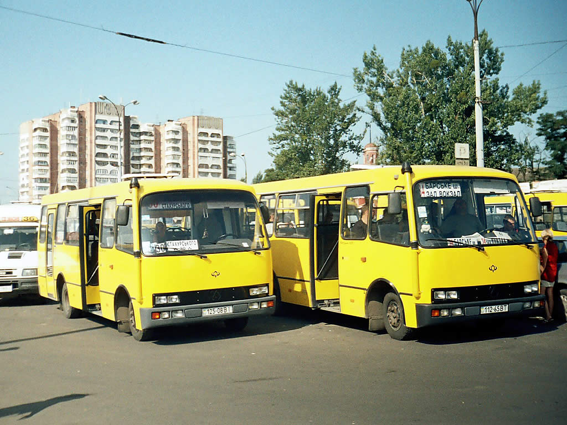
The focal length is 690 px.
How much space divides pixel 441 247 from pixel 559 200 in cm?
810

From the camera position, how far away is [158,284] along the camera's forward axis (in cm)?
1035

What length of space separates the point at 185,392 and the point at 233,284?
3.55 m

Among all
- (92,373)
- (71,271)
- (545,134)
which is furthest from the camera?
(545,134)

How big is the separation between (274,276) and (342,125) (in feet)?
171

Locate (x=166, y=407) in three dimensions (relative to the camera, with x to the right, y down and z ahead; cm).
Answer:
(-115, 192, 675)

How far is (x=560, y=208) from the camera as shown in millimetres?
16297

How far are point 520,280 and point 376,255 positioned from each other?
7.00 feet

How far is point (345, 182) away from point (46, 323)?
6.87 m

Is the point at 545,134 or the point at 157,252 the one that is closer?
the point at 157,252

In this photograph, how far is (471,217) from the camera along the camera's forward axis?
995cm

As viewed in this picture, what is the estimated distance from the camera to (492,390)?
23.0 feet

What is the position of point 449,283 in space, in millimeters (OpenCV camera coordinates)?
(2303, 981, 9539)

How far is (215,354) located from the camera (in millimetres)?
9805

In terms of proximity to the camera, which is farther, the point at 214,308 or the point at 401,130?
the point at 401,130

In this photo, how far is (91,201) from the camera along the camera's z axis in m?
13.5

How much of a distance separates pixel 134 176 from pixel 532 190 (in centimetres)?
1159

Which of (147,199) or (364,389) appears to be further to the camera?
(147,199)

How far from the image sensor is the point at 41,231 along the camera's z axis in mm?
16953

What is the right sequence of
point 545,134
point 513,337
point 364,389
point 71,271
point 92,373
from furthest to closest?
point 545,134, point 71,271, point 513,337, point 92,373, point 364,389

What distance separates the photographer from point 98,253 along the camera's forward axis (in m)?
12.5

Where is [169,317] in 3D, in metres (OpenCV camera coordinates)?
(-1.72, 1.60, 10.40)

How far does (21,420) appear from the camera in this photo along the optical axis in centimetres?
650
